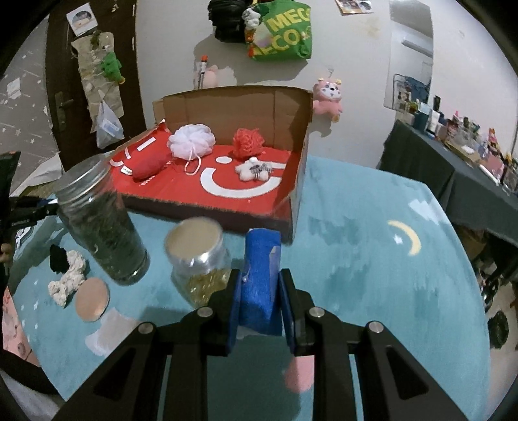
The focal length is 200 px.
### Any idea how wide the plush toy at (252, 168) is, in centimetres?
Close to 6.1 cm.

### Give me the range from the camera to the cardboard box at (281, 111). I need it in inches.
Somewhere near 13.6 in.

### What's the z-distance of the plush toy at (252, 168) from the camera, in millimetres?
The plush toy at (252, 168) sits about 320 mm away.

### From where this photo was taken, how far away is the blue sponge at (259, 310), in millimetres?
Somewhere near 104 mm.

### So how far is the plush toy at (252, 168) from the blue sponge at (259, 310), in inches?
Approximately 10.2 in.

